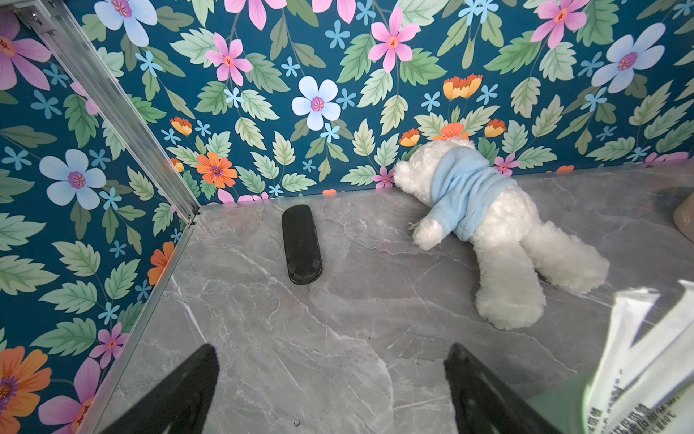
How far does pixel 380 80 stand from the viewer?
40.3cm

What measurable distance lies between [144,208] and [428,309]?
55.6 centimetres

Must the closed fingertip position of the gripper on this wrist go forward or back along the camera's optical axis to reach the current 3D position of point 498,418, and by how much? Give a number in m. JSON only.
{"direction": "back", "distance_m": 0.029}

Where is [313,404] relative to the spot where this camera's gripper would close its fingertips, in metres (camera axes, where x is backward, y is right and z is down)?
(-0.202, -0.027, 0.164)

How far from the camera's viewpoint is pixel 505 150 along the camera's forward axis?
0.476 m

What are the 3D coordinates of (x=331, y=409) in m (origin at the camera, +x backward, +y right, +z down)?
(-0.292, -0.004, 0.216)

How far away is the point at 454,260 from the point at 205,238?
0.483 meters

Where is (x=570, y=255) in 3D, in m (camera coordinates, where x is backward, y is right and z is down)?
(-0.328, 0.319, 0.047)

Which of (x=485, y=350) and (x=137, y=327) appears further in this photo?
(x=137, y=327)

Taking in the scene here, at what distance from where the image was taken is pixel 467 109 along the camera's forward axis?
0.428 metres

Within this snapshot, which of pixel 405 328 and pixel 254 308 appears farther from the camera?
pixel 254 308

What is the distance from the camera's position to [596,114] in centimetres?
42.8

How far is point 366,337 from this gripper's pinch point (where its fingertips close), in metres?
0.270

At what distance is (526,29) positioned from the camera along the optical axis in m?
0.355

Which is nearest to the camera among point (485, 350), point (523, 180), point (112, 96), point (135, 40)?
point (485, 350)

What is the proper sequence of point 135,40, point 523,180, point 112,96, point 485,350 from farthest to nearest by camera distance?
point 523,180
point 112,96
point 135,40
point 485,350

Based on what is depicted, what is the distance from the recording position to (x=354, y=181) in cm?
53.0

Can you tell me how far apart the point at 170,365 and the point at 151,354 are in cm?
4.2

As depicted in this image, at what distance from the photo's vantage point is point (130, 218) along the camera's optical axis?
45.9 centimetres

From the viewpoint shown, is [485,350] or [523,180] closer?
[485,350]

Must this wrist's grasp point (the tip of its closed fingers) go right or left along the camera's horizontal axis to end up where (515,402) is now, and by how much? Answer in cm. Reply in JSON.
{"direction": "right", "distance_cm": 4.8}

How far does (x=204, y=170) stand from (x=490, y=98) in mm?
567

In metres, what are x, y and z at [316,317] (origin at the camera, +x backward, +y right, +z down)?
(-0.369, -0.029, 0.141)

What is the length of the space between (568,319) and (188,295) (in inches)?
22.68

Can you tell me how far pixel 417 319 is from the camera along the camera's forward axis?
13.68 inches

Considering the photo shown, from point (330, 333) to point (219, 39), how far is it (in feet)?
1.460

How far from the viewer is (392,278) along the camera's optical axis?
39.4 cm
